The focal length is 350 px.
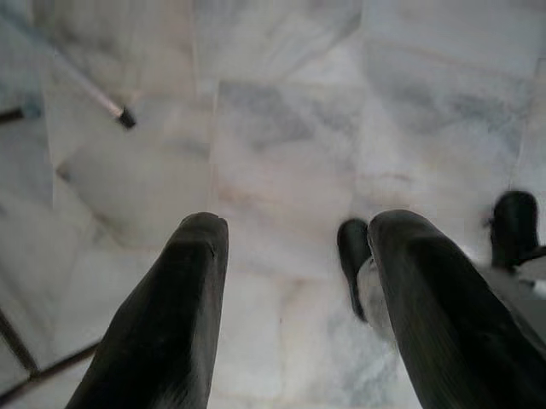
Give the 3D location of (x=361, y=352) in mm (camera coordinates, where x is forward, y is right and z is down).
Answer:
(648, 157, 279)

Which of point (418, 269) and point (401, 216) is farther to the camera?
point (401, 216)

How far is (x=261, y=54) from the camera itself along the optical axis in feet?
2.045

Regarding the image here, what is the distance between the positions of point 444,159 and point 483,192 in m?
0.090

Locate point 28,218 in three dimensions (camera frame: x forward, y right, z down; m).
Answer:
(0.711, -0.510, 0.032)

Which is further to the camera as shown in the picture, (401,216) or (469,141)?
(469,141)

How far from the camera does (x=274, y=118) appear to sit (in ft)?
2.068

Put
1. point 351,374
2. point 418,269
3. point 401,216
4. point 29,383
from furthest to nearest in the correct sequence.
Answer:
point 351,374 > point 29,383 > point 401,216 > point 418,269

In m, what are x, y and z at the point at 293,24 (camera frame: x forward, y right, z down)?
(0.615, 0.030, -0.317)

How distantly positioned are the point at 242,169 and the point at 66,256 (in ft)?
1.332

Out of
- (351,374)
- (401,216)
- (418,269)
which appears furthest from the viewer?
(351,374)

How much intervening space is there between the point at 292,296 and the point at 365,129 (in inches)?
13.09

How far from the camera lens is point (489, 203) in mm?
611

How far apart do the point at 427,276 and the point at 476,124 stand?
2.102ft

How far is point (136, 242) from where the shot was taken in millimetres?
671

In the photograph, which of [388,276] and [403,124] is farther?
[403,124]

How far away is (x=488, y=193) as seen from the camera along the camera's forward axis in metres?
0.610

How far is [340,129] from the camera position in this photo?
622 mm

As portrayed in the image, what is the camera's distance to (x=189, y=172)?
0.649m

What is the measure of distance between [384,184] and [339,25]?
0.952 ft

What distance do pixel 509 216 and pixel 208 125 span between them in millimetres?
550

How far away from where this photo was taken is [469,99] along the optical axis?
0.601 m

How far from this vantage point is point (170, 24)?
2.076 feet
